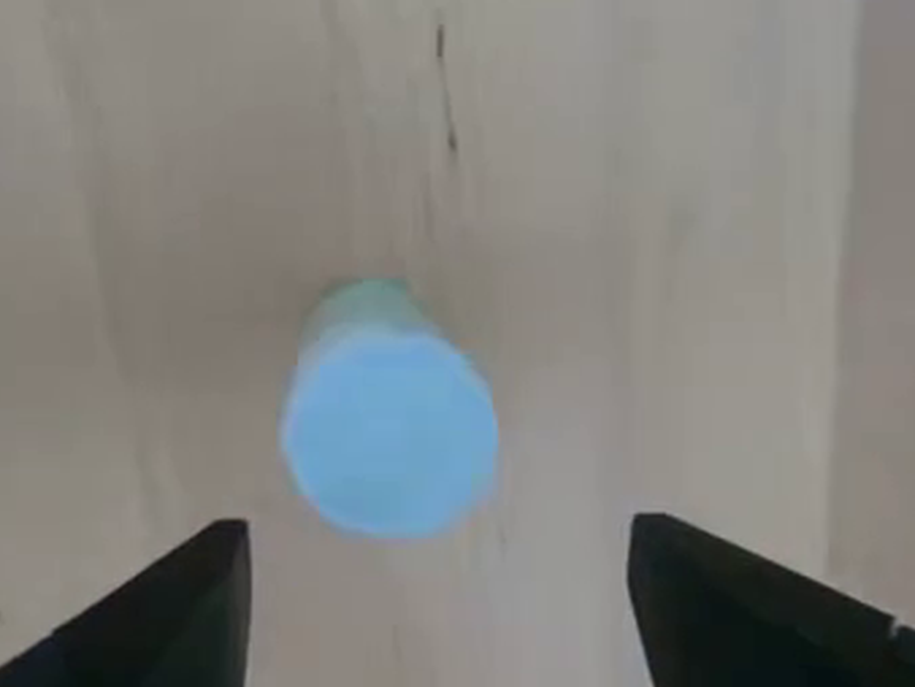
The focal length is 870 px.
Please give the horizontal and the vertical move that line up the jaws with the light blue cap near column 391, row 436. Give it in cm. 0.8 cm left / 1.5 cm up
